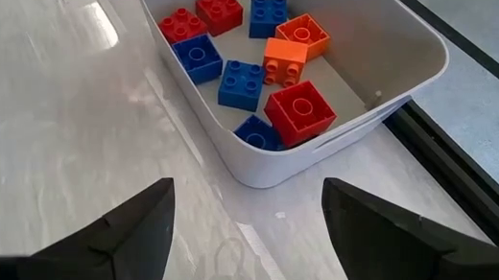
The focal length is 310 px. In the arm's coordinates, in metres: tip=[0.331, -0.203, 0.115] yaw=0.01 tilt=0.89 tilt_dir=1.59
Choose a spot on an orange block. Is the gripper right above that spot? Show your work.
Orange block: pixel (285, 56)
Spot straight below the gripper: (235, 256)
Offset right in the image ≈ 0.041 m
Offset up in the image ≈ 0.138 m
Image right, in the arm's axes = (cos(yaw), sin(yaw)) = (cos(0.01), sin(0.01)) = (1.000, 0.010)
Image up, in the arm's axes = (-sin(yaw), cos(yaw)) = (-0.010, 1.000)
Move = offset right × image right + offset up × image up = 0.041 × (1.000, 0.010) + 0.138 × (-0.010, 1.000) = (0.040, 0.138) m
Goal = tip + move = (0.331, -0.203) + (0.040, 0.138) = (0.371, -0.065) m
Distance to move = √(0.040² + 0.138²) = 0.144 m
Lined up (within 0.02 m)? 0.144 ≥ 0.02, so no
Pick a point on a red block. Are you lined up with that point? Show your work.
Red block: pixel (219, 9)
Spot straight below the gripper: (235, 256)
Offset right in the image ≈ -0.009 m
Offset up in the image ≈ 0.201 m
Image right, in the arm's axes = (cos(yaw), sin(yaw)) = (cos(0.01), sin(0.01)) = (1.000, 0.010)
Image up, in the arm's axes = (-sin(yaw), cos(yaw)) = (-0.010, 1.000)
Move = offset right × image right + offset up × image up = -0.009 × (1.000, 0.010) + 0.201 × (-0.010, 1.000) = (-0.011, 0.201) m
Goal = tip + move = (0.331, -0.203) + (-0.011, 0.201) = (0.320, -0.002) m
Distance to move = √((-0.011)² + 0.201²) = 0.201 m
Lined up (within 0.02 m)? 0.201 ≥ 0.02, so no
